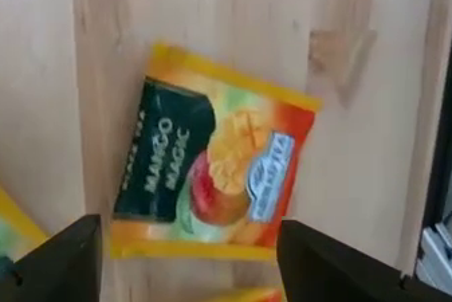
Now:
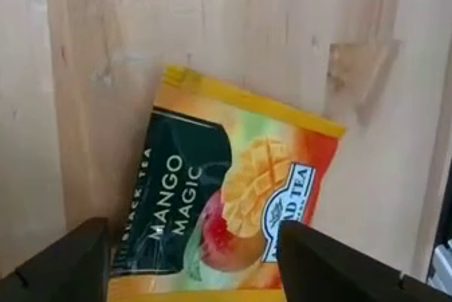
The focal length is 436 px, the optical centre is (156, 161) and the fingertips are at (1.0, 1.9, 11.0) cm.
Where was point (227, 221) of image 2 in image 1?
[214, 179]
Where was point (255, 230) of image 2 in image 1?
[240, 189]
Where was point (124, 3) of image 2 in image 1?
out of view
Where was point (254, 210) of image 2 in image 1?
[237, 171]
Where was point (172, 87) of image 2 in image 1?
[161, 62]
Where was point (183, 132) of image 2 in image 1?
[171, 99]
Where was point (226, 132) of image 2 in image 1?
[209, 101]
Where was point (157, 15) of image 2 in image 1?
out of view
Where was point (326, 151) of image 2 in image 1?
[304, 123]
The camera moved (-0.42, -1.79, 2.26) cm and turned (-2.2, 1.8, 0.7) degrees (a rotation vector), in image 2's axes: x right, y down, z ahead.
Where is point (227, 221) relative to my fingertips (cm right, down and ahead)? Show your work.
Match in image 1: (214, 179)
Lens distortion: small
With the camera's turn undone = (214, 179) rotated by (2.2, -1.8, -0.7) degrees = (200, 162)
Disparity in y = 162 - 221 = -59 px
Pixels from centre = 162 - 161 = 1 px
Depth = (focal length × move down - pixels from centre × move ahead) / disparity = (436 × (-1.79) - 1 × 2.26) / (-59) = (-780.44 - 2.26) / (-59) = -782.7 / (-59) = 13.3 cm
Right of the camera = (x - centre x) × depth / focal length = (227 - 156) × 13.3 / 436 = 2.2 cm
Down from the camera = (y - centre y) × depth / focal length = (221 - 161) × 13.3 / 436 = 1.8 cm
Offset = (right, down, depth) - fingertips = (2.2, 1.8, 13.3) - (1.0, 1.9, 11.0) = (1.2, -0.1, 2.3) cm
Between the fingers? no
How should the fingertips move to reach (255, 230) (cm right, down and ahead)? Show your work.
Match in image 1: (240, 189)
Lens distortion: small
With the camera's turn undone = (240, 189) rotated by (2.2, -1.8, -0.7) degrees = (226, 171)
Disparity in y = 171 - 230 = -59 px
Pixels from centre = 171 - 161 = 10 px
Depth = (focal length × move down - pixels from centre × move ahead) / disparity = (436 × (-1.79) - 10 × 2.26) / (-59) = (-780.44 - 22.6) / (-59) = -803.04 / (-59) = 13.6 cm
Right of the camera = (x - centre x) × depth / focal length = (255 - 156) × 13.6 / 436 = 3.1 cm
Down from the camera = (y - centre y) × depth / focal length = (230 - 161) × 13.6 / 436 = 2.2 cm
Offset = (right, down, depth) - fingertips = (3.1, 2.2, 13.6) - (1.0, 1.9, 11.0) = (2.1, 0.3, 2.6) cm
Between the fingers? no
